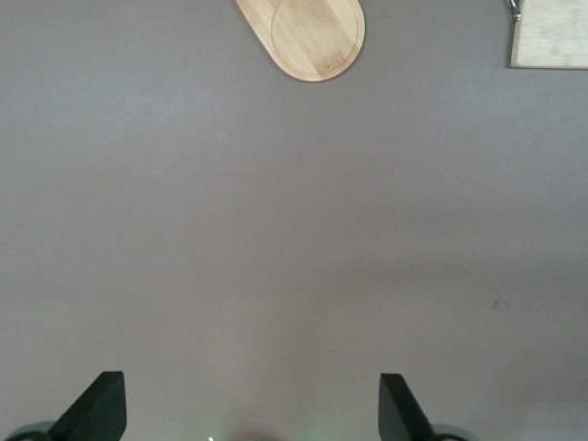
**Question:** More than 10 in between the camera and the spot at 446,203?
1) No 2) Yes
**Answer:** 2) Yes

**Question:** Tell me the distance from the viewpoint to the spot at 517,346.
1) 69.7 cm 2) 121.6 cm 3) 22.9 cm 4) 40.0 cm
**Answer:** 1) 69.7 cm

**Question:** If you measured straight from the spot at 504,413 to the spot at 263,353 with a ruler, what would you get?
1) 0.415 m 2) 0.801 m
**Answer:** 1) 0.415 m

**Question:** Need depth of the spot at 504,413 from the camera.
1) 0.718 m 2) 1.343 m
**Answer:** 1) 0.718 m

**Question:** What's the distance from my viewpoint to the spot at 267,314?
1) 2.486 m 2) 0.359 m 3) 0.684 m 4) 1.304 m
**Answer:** 3) 0.684 m

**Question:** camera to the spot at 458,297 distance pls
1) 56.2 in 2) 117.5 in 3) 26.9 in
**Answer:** 3) 26.9 in

